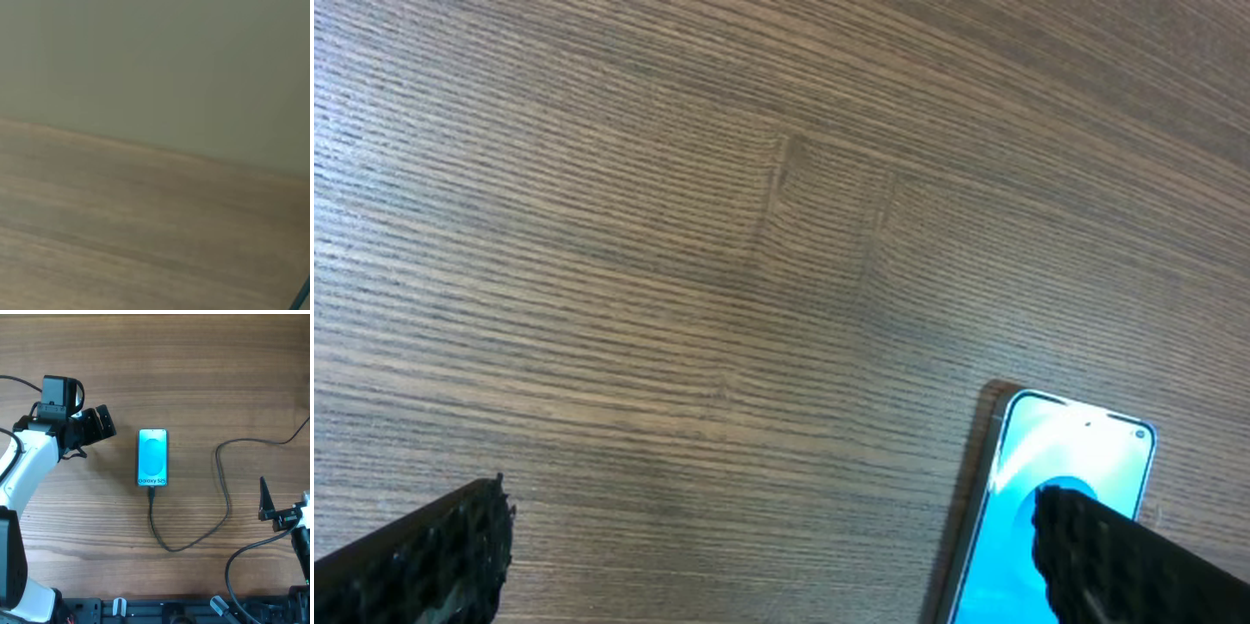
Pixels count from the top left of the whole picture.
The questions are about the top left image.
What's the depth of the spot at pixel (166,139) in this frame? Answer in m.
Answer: Around 0.63m
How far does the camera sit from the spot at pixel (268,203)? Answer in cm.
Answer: Around 55cm
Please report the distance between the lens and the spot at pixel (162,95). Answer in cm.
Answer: Around 61cm
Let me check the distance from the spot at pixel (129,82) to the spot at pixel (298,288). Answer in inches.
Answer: Around 12in
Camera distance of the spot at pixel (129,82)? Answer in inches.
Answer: Around 24in
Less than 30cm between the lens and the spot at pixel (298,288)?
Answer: No
